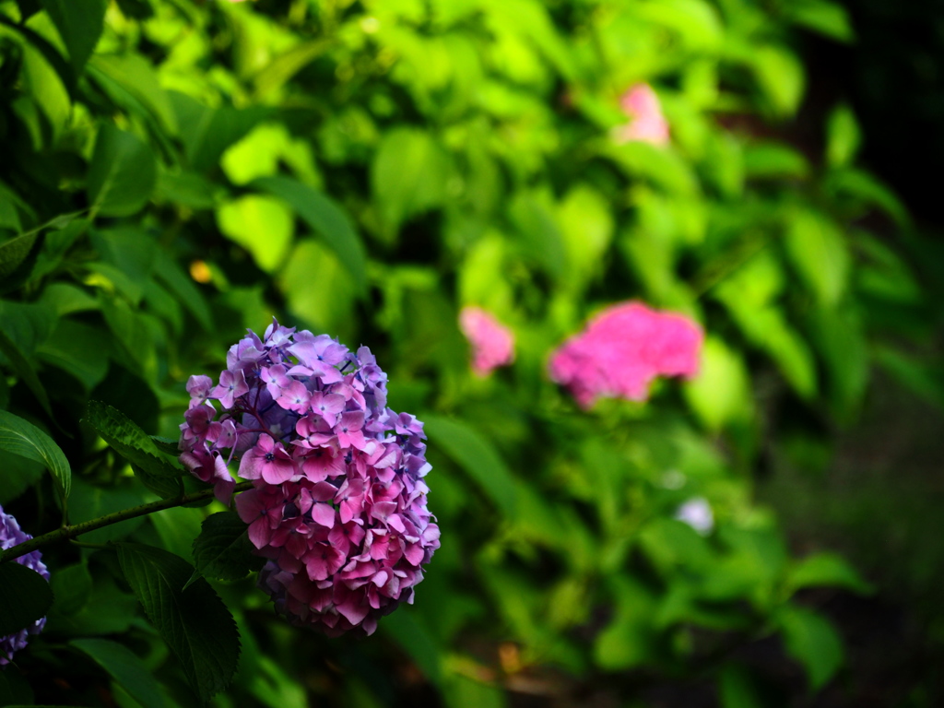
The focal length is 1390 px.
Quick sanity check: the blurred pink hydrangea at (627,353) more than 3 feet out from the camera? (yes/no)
Yes

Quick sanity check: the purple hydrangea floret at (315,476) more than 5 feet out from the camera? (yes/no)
No

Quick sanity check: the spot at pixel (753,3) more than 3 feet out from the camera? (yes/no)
Yes

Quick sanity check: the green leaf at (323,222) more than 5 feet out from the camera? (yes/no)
No

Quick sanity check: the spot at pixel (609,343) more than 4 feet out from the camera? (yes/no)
Yes

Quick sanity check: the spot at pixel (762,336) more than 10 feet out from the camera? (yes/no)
No

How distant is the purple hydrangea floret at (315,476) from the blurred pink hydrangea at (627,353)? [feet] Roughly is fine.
Around 3 feet

